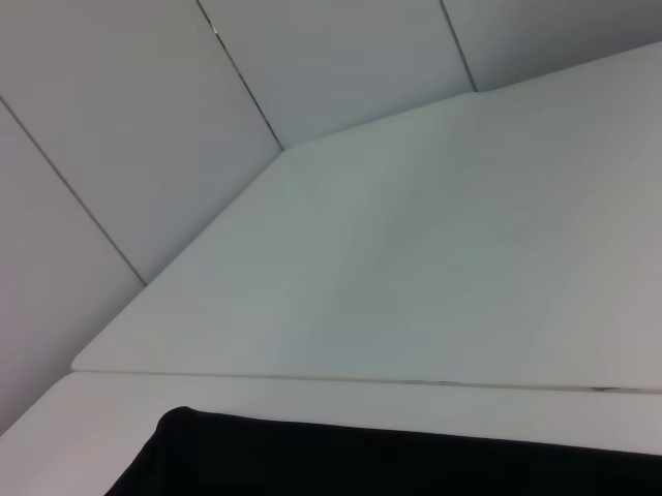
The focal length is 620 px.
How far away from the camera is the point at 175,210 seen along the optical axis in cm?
105.1

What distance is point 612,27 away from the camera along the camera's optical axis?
81.1 cm

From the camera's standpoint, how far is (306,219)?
0.874 metres

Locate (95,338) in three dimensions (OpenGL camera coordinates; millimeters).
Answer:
(-343, -126, -899)

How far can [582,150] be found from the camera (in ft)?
2.153

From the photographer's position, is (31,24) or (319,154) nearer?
(31,24)

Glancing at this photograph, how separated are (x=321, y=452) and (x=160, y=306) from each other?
1.560 ft

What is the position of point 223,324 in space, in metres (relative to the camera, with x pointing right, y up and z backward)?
(-0.132, -0.087, -0.730)

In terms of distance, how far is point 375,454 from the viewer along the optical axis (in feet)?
1.434

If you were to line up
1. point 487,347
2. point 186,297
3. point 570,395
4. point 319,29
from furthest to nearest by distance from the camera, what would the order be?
1. point 319,29
2. point 186,297
3. point 487,347
4. point 570,395

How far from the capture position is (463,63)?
93.7cm

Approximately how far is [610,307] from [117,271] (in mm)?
751

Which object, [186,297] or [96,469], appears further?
[186,297]

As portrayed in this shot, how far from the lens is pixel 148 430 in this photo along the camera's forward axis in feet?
2.029

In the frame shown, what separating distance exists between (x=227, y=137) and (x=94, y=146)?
0.817 feet

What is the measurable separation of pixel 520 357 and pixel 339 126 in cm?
74.8

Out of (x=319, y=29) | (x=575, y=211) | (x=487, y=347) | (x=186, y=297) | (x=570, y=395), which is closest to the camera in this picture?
(x=570, y=395)

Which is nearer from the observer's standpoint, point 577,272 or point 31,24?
point 577,272

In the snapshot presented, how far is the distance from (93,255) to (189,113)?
0.296m

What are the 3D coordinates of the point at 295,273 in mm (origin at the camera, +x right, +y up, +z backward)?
(-50, -28, -749)

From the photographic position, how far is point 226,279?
0.840 meters

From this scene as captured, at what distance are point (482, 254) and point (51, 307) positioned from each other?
2.079ft

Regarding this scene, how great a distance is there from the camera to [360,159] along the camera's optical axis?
3.164ft
